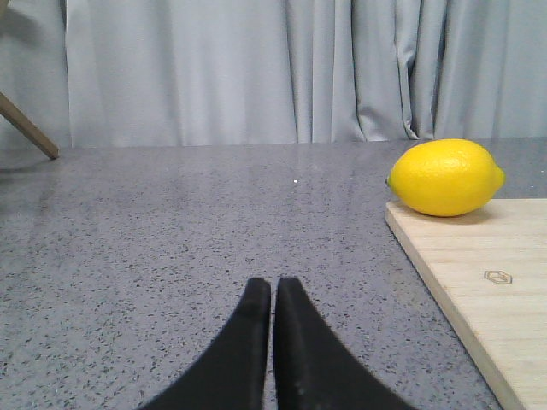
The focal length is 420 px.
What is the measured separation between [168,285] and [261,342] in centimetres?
24.0

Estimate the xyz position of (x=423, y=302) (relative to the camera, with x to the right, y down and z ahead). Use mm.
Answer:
(99, 77, 282)

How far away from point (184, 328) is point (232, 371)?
204 mm

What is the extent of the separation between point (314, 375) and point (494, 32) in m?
0.768

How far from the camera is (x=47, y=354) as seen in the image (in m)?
0.243

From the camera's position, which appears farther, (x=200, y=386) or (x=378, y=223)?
(x=378, y=223)

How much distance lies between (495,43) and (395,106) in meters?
0.195

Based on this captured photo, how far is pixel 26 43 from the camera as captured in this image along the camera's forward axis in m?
0.628

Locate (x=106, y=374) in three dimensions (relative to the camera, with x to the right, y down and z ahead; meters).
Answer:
(-0.089, 0.100, 0.227)

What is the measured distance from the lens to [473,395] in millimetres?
209

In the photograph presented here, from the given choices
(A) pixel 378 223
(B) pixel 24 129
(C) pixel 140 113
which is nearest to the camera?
(A) pixel 378 223

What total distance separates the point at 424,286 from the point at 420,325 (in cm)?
4.4

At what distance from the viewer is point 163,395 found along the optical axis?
0.065 metres

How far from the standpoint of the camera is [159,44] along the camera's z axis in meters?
0.655

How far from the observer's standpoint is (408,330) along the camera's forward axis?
257 millimetres

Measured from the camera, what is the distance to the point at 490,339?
220mm

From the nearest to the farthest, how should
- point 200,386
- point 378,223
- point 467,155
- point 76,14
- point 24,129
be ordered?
point 200,386 < point 467,155 < point 378,223 < point 24,129 < point 76,14

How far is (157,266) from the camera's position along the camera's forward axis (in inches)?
13.11

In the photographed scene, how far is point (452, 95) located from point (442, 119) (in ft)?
0.135

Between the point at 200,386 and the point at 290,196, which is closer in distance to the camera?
the point at 200,386

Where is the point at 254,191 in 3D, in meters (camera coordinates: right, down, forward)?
(-0.023, 0.005, 0.492)

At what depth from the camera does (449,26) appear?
0.661 meters
